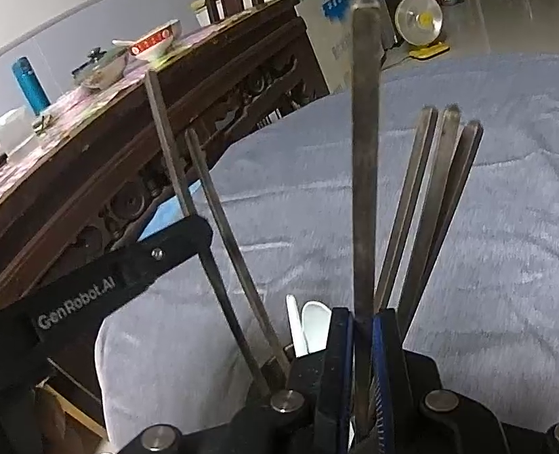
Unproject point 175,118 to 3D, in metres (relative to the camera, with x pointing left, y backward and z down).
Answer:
(0.183, -0.688, -0.182)

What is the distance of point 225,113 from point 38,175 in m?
0.41

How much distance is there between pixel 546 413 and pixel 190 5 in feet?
7.52

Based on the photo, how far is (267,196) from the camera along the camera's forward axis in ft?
1.86

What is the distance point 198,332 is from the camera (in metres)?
0.42

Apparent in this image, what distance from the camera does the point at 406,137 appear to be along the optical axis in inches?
21.21

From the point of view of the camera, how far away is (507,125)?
0.46 metres

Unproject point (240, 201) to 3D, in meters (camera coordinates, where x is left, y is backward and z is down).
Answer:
(0.055, -0.587, -0.035)

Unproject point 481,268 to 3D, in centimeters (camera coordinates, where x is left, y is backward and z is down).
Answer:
(-17.0, -32.3, 3.7)

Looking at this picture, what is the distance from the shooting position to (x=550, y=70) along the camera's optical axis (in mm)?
533

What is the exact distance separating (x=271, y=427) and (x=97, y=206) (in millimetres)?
572

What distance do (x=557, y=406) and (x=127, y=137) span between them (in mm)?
637

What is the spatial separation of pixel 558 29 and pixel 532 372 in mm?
2838

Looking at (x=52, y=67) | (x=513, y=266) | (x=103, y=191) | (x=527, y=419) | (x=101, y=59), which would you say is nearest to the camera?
(x=527, y=419)

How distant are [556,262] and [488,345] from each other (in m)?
0.10

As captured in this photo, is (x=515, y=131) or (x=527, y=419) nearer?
(x=527, y=419)

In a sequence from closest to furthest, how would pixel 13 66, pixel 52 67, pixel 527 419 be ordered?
pixel 527 419
pixel 13 66
pixel 52 67

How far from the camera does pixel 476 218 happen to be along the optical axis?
14.54 inches

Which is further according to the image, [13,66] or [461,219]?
[13,66]

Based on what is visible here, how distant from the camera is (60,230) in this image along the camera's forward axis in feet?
1.70

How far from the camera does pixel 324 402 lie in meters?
0.08

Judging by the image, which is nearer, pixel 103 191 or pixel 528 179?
pixel 528 179

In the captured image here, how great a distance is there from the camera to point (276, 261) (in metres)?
0.45
